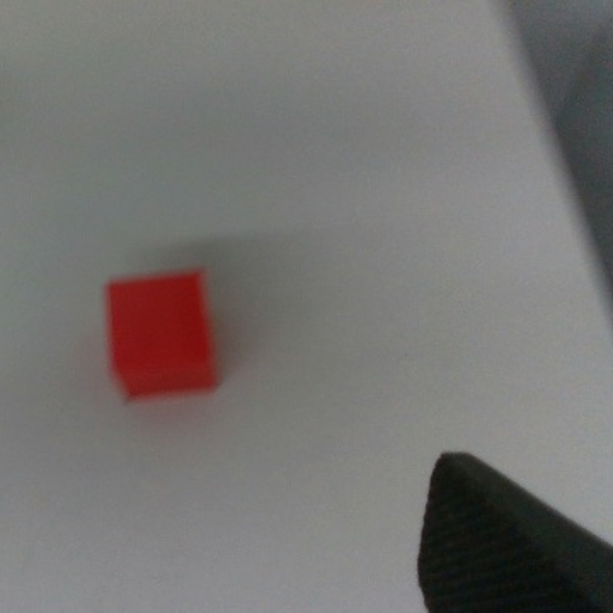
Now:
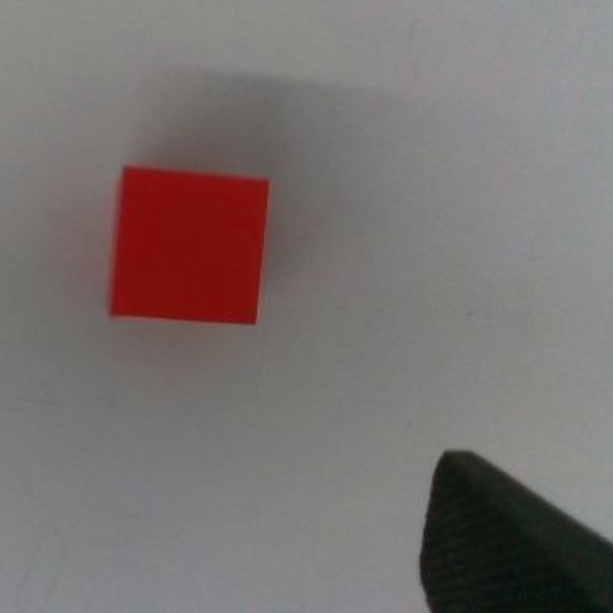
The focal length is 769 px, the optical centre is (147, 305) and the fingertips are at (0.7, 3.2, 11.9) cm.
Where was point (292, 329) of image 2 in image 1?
[266, 391]
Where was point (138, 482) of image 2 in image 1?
[172, 527]
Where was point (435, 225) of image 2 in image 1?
[353, 304]
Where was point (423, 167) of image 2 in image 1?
[331, 270]
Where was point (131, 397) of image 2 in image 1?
[153, 460]
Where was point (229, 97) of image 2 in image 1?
[182, 254]
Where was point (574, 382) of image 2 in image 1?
[511, 393]
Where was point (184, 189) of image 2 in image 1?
[146, 285]
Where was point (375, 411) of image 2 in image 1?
[350, 442]
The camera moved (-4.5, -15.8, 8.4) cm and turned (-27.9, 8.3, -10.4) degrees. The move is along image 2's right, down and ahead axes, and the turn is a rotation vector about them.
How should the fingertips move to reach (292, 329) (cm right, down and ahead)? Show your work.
Same point in image 1: (266, 391)
Lens distortion: small
Corrected for the turn = (266, 391) rotated by (27.9, -8.3, 10.4) degrees = (173, 16)
Parallax in y = 16 - 329 = -313 px
Pixels from centre = 16 - 305 = -289 px
Depth = (focal length * move down - pixels from centre * move ahead) / parallax = (769 * (-15.8) - (-289) * 8.4) / (-313) = (-12150.2 - (-2427.6)) / (-313) = -9722.6 / (-313) = 31.1 cm
Right of the camera = (x - centre x) * depth / focal length = (292 - 147) * 31.1 / 769 = 5.9 cm
Down from the camera = (y - centre y) * depth / focal length = (329 - 305) * 31.1 / 769 = 1.0 cm
Offset = (right, down, depth) - fingertips = (5.9, 1.0, 31.1) - (0.7, 3.2, 11.9) = (5.2, -2.2, 19.2) cm
Between the fingers? no
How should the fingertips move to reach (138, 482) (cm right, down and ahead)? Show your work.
Same point in image 1: (172, 527)
Lens distortion: small
Corrected for the turn = (172, 527) rotated by (27.9, -8.3, 10.4) degrees = (53, 136)
Parallax in y = 136 - 482 = -346 px
Pixels from centre = 136 - 305 = -169 px
Depth = (focal length * move down - pixels from centre * move ahead) / parallax = (769 * (-15.8) - (-169) * 8.4) / (-346) = (-12150.2 - (-1419.6)) / (-346) = -10730.6 / (-346) = 31.0 cm
Right of the camera = (x - centre x) * depth / focal length = (138 - 147) * 31.0 / 769 = -0.4 cm
Down from the camera = (y - centre y) * depth / focal length = (482 - 305) * 31.0 / 769 = 7.1 cm
Offset = (right, down, depth) - fingertips = (-0.4, 7.1, 31.0) - (0.7, 3.2, 11.9) = (-1.1, 3.9, 19.1) cm
Between the fingers? no
